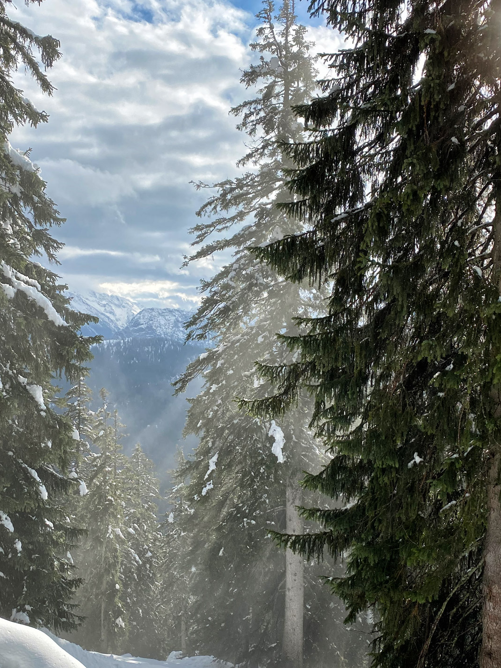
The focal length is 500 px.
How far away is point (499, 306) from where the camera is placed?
425 centimetres

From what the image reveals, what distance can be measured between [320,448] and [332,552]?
28.6ft

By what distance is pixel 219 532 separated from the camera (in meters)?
14.6

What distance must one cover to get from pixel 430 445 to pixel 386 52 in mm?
3983

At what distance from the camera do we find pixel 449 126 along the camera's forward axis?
5.22 metres

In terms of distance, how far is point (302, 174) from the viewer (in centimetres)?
569

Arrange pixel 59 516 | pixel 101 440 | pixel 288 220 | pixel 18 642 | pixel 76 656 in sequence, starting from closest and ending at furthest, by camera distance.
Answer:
pixel 18 642, pixel 76 656, pixel 59 516, pixel 288 220, pixel 101 440

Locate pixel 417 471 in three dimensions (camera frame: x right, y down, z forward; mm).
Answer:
(1669, 1382, 4998)

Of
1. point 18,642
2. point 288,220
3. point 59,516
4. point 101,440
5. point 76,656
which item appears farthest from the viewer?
point 101,440

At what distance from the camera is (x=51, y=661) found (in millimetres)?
4979

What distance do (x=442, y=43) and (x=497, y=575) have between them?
513 cm

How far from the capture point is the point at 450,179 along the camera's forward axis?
4909 mm

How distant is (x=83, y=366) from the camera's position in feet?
33.4

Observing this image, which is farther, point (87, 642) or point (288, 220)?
point (87, 642)

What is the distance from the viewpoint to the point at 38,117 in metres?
10.6

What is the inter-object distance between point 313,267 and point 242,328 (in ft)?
29.2

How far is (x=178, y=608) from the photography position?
92.0ft

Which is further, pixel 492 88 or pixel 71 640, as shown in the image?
pixel 71 640

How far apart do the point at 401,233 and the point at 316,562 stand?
42.0 ft

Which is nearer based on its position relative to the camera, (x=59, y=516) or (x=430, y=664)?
(x=430, y=664)

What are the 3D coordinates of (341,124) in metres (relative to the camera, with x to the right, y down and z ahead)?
(0.97, -2.24, 5.57)

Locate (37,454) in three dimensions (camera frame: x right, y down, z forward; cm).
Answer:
(-424, 240, 965)

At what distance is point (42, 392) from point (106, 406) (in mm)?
20631
